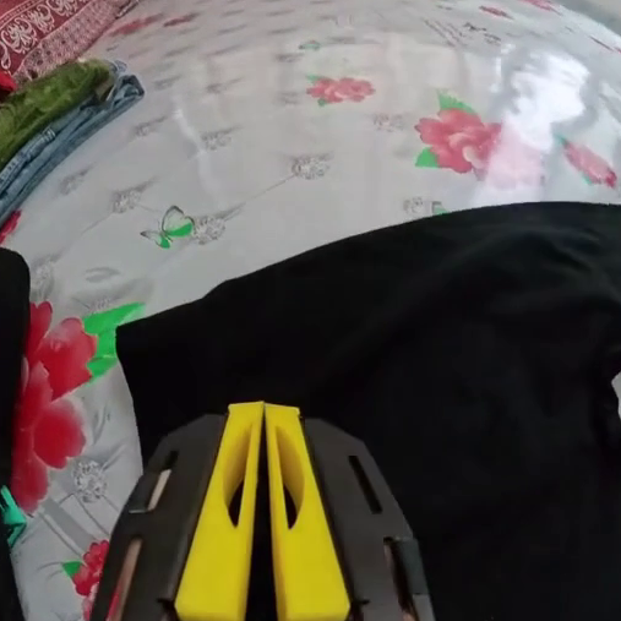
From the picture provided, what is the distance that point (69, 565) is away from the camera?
152 mm

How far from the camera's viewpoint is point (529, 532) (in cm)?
14.5

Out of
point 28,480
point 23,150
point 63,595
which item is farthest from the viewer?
point 23,150

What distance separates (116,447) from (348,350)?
0.537ft

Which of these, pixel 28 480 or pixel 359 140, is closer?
pixel 28 480

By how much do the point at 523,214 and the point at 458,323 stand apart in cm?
13.7

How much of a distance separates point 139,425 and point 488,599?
9.37 inches

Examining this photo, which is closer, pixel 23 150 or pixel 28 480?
pixel 28 480

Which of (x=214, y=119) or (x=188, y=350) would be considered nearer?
(x=188, y=350)

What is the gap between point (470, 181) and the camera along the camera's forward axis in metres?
0.287

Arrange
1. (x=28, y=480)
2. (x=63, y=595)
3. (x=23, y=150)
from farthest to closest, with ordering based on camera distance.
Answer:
(x=23, y=150) > (x=28, y=480) > (x=63, y=595)

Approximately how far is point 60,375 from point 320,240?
0.223 metres

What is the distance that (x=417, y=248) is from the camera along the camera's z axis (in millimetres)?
234

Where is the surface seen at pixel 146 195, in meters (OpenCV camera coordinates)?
(-0.148, -0.115, 0.301)

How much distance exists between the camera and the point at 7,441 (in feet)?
0.588

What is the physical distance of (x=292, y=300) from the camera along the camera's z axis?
224mm

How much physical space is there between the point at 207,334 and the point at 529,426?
20.7 cm

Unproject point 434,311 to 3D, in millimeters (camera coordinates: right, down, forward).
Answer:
(76, -2, 209)

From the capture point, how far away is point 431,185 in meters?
0.284

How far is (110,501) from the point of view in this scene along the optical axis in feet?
0.575

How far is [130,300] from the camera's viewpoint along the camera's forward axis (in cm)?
24.5

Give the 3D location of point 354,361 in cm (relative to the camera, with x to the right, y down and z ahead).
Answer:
(2.6, 2.9, 19.8)

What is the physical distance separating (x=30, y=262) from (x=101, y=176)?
4.64 inches
